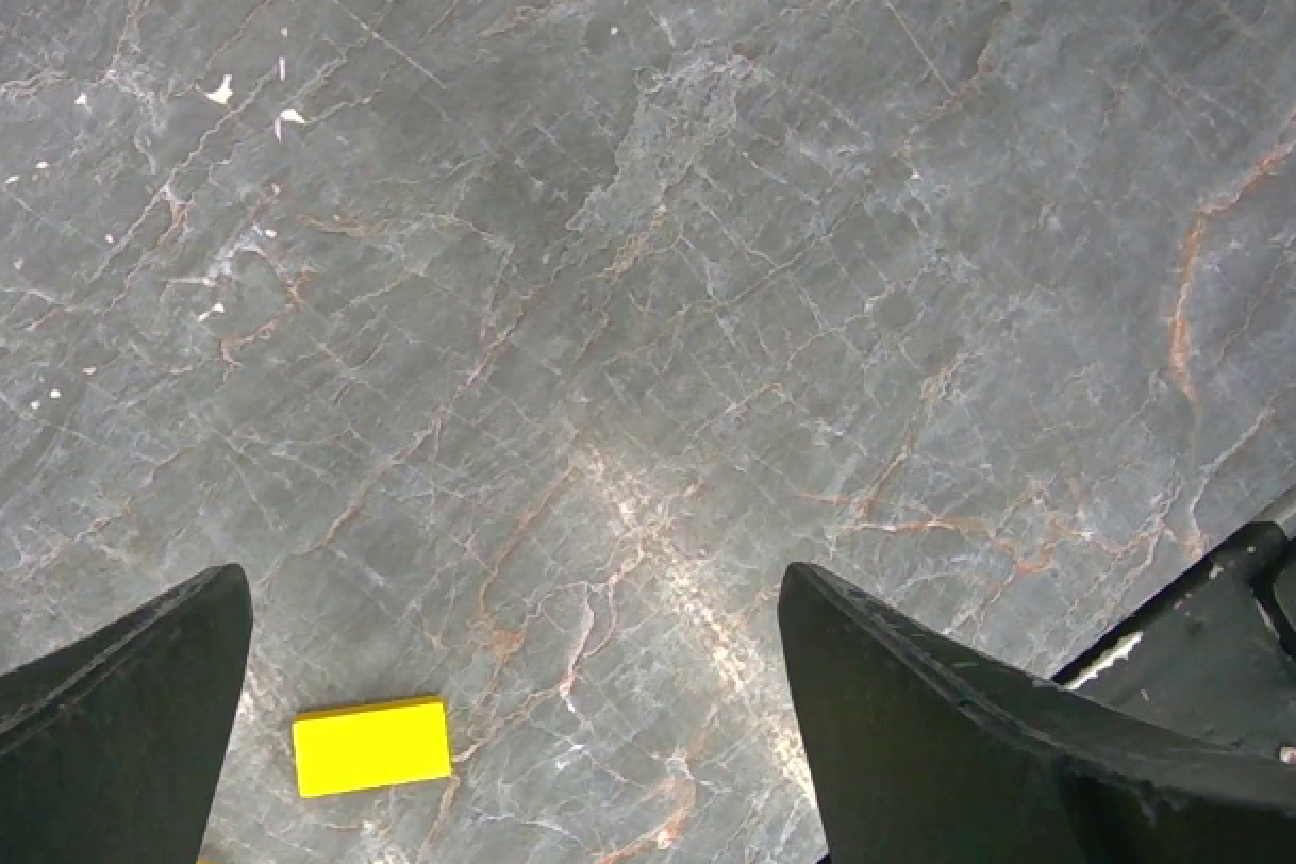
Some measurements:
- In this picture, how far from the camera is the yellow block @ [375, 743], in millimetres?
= 305
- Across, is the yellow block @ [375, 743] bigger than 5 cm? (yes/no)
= No
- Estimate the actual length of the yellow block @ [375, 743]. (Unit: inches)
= 1.9
